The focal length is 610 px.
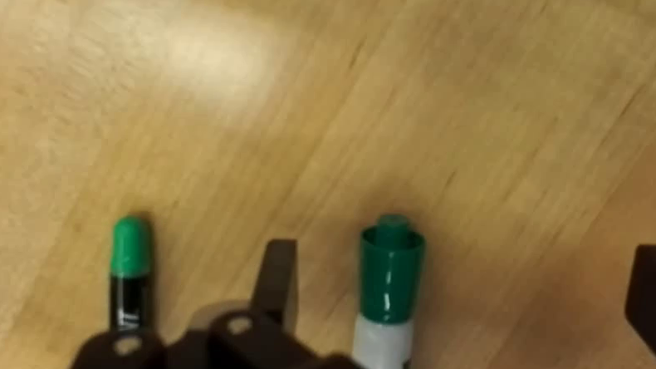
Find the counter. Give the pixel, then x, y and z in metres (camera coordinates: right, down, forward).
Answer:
(529, 107), at (0.057, -0.022, 0.171)

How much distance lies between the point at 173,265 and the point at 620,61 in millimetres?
141

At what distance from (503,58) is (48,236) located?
137mm

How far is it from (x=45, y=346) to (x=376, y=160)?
113mm

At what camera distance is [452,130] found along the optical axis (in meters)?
0.172

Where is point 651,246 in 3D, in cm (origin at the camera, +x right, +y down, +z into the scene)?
(8.1, 1.5, 14.8)

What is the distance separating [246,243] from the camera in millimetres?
179

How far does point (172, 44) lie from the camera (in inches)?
6.43

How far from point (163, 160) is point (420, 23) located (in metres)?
0.080

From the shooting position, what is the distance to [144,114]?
0.551ft

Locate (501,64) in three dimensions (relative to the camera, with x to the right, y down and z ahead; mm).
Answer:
(48, -33, 168)

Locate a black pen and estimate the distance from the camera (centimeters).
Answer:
(129, 277), 16.9 centimeters

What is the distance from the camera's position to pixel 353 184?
0.175 m

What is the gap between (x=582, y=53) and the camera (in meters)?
0.168

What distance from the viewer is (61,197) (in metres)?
0.173

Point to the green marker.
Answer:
(389,297)

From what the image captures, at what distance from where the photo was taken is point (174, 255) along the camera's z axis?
179mm
